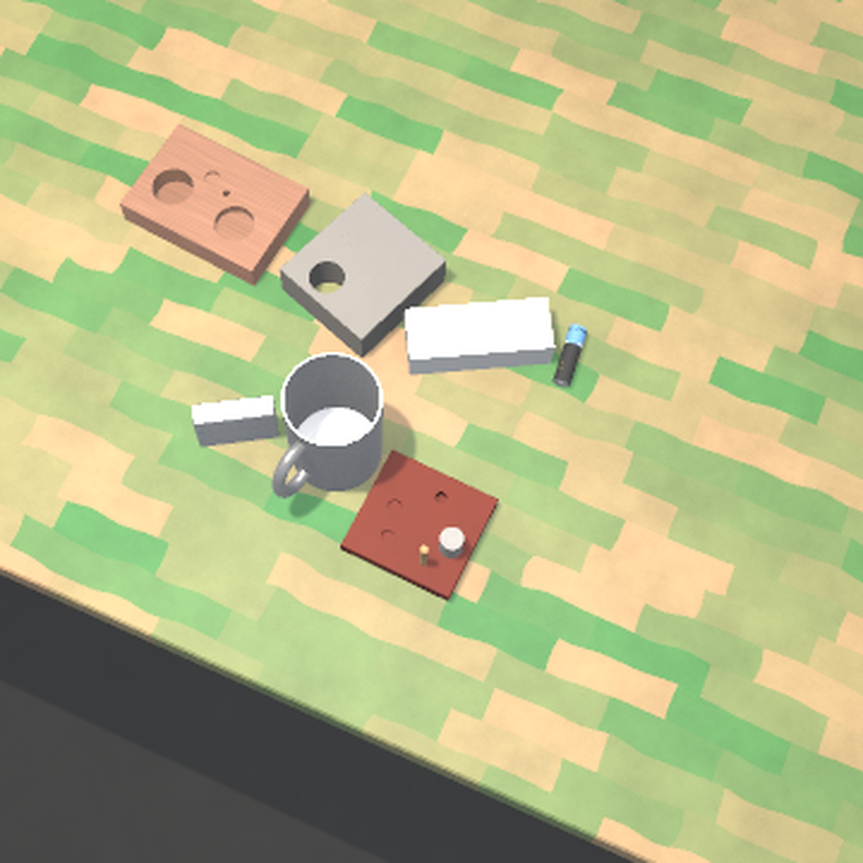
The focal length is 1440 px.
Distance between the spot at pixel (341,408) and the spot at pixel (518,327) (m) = 0.15
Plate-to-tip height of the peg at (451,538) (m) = 0.02
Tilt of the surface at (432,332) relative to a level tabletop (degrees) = 0
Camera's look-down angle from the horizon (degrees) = 68
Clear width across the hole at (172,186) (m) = 0.03
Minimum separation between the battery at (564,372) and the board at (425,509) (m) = 0.11
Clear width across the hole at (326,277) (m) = 0.03
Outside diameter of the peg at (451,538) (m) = 0.02
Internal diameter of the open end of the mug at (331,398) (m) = 0.07
